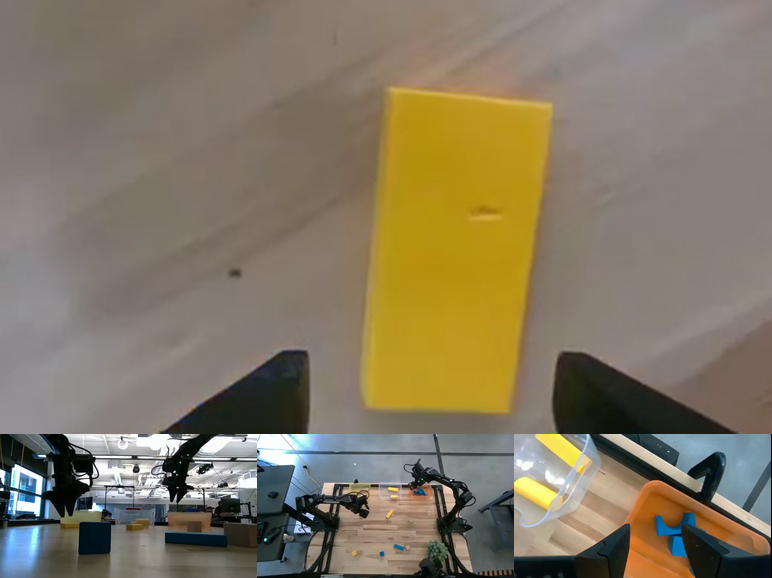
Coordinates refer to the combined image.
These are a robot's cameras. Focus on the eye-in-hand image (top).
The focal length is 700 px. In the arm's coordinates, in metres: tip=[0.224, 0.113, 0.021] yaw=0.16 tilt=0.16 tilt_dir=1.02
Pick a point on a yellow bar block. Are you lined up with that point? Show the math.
Yellow bar block: pixel (456, 276)
Going straight down, the gripper lands at: (422, 339)
Gap right in the picture ≈ 0.007 m
Gap up in the picture ≈ 0.012 m
Picture right, in the arm's axes = (cos(yaw), sin(yaw)) = (cos(0.16), sin(0.16)) = (0.987, 0.159)
Picture up, in the arm's axes = (-sin(yaw), cos(yaw)) = (-0.159, 0.987)
Move = gap right * picture right + gap up * picture up = 0.007 * (0.987, 0.159) + 0.012 * (-0.159, 0.987) = (0.005, 0.013) m
New position = tip + move = (0.224, 0.113) + (0.005, 0.013) = (0.229, 0.126) m
Distance to move = sqrt(0.005^2 + 0.013^2) = 0.014 m
Lined up (within 0.02 m)? 0.014 < 0.02, so yes
